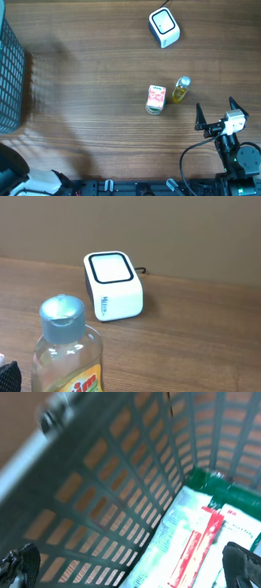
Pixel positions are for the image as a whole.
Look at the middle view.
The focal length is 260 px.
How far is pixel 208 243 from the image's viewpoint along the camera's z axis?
57.1 centimetres

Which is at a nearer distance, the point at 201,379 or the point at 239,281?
the point at 201,379

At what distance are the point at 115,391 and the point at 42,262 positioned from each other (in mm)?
482

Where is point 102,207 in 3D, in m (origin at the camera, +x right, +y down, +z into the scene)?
(-0.063, -0.202, 0.588)

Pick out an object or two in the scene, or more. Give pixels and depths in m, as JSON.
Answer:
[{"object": "scanner", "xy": [113, 285], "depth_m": 0.448}, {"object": "bottle", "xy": [69, 363], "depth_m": 0.192}]

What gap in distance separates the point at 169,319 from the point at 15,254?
0.481 meters

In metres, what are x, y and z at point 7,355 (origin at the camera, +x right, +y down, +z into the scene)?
(-0.176, 0.088, 0.376)

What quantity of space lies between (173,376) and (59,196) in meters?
0.484

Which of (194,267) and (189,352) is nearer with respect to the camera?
(189,352)

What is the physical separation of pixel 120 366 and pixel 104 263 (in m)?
0.204

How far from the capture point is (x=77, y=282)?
1.937 ft

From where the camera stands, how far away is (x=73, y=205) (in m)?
0.602

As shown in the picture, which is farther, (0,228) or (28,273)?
(0,228)

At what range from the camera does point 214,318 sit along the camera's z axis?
47.3 centimetres

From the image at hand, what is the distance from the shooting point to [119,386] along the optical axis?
0.328 meters

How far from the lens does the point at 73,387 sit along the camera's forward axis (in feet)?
0.650

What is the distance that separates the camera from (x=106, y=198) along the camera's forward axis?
1.889 ft

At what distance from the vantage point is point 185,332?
0.432 metres
